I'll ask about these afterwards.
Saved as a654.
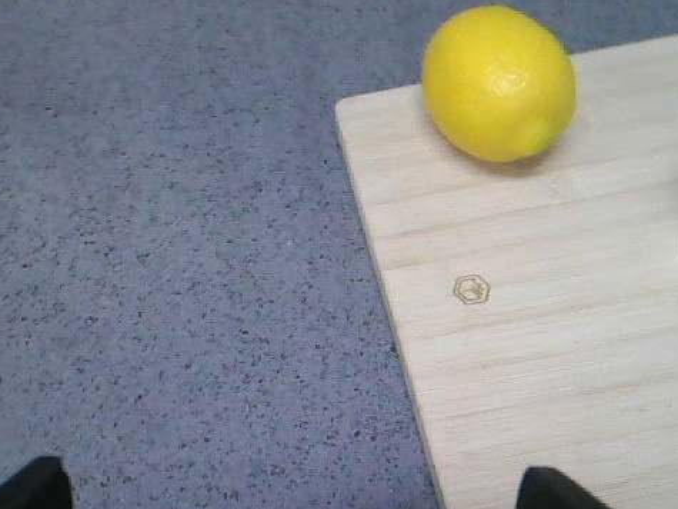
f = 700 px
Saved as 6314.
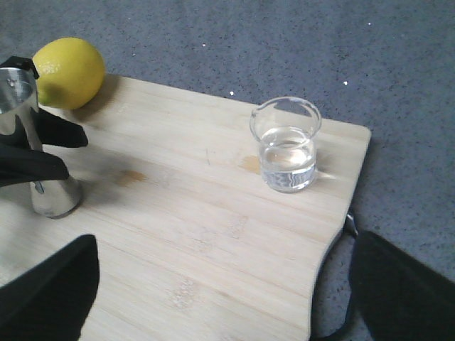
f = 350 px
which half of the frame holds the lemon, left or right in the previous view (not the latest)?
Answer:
right
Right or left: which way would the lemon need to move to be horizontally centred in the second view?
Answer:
right
